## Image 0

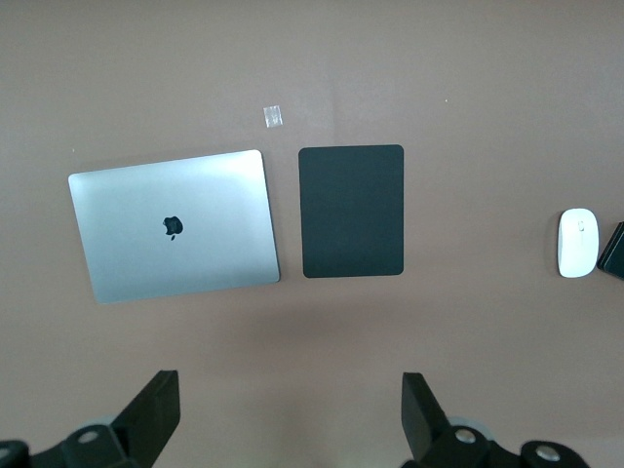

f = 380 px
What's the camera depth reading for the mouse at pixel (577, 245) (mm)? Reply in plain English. 592 millimeters.
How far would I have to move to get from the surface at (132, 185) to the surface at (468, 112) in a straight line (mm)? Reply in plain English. They're about 528 millimeters apart.
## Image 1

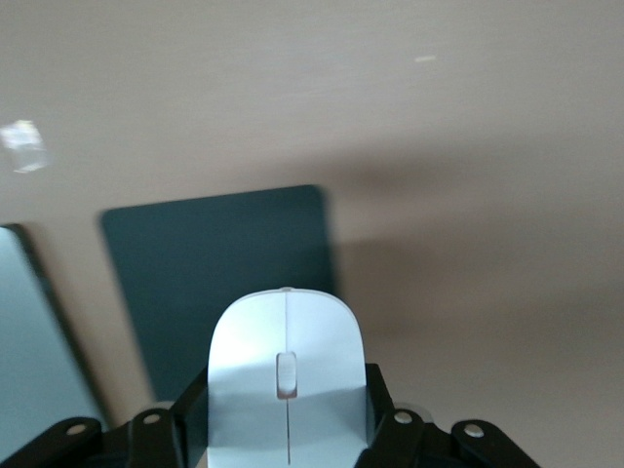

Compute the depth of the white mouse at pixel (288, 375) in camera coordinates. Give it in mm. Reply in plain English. Somewhere near 135 millimeters.
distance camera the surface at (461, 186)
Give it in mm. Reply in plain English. 232 millimeters or so.
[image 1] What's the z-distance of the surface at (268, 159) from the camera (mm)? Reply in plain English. Roughly 238 millimeters.
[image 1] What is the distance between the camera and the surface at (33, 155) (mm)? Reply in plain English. I'd estimate 251 millimeters.
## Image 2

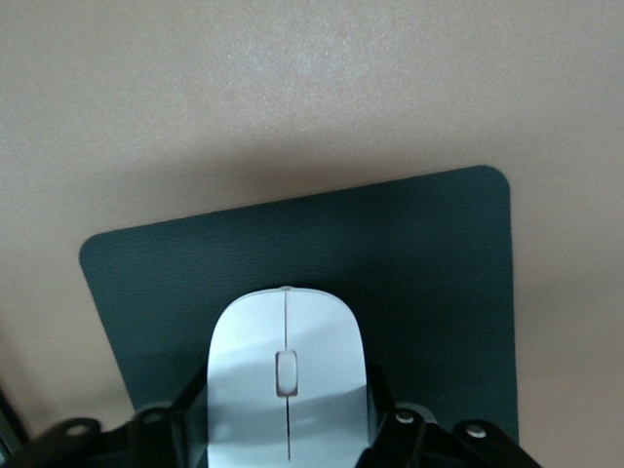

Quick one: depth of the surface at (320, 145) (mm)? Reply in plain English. The depth is 132 millimeters.
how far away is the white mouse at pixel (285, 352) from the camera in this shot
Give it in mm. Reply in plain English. Approximately 136 millimeters.
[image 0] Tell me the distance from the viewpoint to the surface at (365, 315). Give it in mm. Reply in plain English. Close to 628 millimeters.
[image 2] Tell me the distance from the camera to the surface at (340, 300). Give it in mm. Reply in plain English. 142 millimeters or so.
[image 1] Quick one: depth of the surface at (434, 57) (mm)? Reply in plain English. Roughly 211 millimeters from the viewpoint.
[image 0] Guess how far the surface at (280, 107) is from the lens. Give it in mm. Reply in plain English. It's roughly 572 millimeters from the lens.
